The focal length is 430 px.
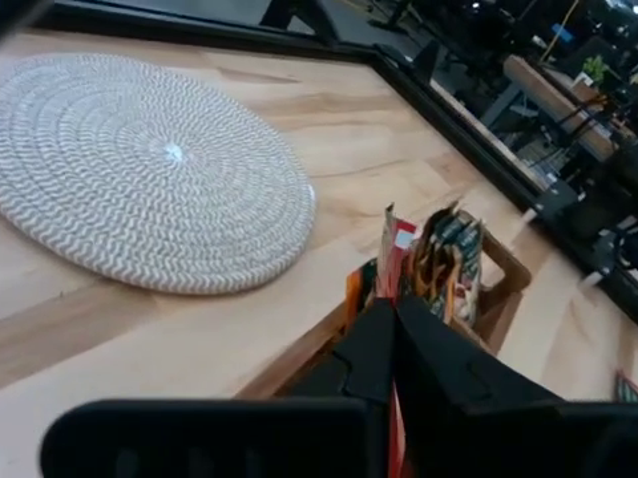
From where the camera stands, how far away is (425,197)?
1.401 feet

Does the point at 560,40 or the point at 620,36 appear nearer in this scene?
the point at 620,36

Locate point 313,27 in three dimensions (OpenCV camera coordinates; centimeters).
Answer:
(-0.6, -25.7, 52.5)

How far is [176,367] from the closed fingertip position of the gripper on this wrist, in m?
0.12

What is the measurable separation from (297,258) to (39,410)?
14.8cm

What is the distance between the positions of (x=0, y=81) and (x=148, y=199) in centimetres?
10.1

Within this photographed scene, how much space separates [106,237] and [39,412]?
8.2 centimetres

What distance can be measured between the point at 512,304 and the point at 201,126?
244 millimetres

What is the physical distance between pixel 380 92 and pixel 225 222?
1.257 ft

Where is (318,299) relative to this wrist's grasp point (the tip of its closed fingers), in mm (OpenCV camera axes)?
(-19, 16, 153)

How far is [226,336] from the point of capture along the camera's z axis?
215 millimetres

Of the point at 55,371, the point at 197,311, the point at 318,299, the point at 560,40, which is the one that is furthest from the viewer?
the point at 560,40

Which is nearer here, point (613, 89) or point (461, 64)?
point (613, 89)

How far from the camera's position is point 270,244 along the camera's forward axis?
0.26 metres

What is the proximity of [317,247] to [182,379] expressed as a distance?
0.13m

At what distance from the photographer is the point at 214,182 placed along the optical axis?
10.81 inches

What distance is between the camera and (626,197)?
46.5 cm

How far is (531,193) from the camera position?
56.8cm

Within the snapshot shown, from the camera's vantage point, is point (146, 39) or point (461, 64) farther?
point (461, 64)

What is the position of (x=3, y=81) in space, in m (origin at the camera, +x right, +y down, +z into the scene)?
(-0.168, -0.084, 0.244)

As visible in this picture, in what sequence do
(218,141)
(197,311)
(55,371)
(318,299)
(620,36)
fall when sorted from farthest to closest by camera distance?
(620,36) → (218,141) → (318,299) → (197,311) → (55,371)

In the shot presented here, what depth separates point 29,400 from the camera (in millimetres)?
160

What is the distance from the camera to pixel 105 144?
0.821 feet

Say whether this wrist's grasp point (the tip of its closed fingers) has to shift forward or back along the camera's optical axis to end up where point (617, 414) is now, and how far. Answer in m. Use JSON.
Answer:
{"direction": "back", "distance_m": 0.075}

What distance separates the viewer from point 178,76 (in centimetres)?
33.5

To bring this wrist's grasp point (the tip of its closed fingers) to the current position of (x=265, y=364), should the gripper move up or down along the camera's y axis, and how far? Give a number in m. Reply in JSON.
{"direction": "down", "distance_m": 0.042}

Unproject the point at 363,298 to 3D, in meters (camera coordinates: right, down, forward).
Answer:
(0.019, 0.025, 0.181)
